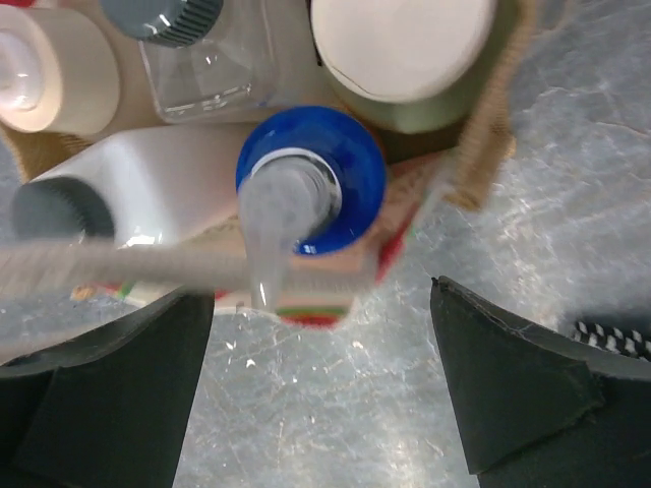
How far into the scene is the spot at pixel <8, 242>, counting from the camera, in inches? 16.7 inches.
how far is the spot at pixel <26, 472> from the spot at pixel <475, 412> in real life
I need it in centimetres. 9.9 centimetres.
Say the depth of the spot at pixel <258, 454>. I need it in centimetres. 41.6 centimetres.
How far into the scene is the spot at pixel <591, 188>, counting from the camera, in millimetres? 240 millimetres.
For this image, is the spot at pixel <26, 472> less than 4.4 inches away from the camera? Yes.
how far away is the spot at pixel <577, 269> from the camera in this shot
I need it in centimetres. 25.8 centimetres.
